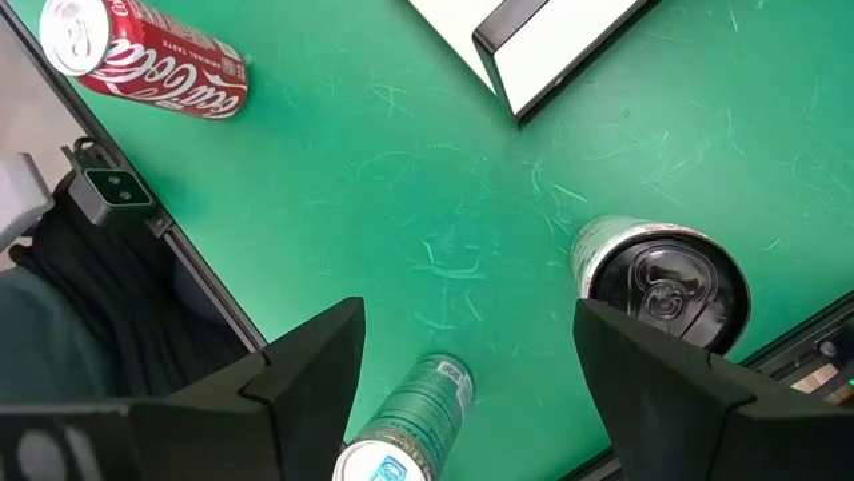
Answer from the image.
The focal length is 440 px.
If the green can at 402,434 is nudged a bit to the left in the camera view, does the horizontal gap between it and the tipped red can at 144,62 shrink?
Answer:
yes
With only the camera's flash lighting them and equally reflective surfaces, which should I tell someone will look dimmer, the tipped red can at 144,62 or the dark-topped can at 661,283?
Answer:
the tipped red can
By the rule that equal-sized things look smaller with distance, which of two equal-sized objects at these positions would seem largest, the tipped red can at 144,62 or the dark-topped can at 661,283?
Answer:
the dark-topped can
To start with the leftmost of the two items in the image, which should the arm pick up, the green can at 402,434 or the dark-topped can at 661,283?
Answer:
the green can
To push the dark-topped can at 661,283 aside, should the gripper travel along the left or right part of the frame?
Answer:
right
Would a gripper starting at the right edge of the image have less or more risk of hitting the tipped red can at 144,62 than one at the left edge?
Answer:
less
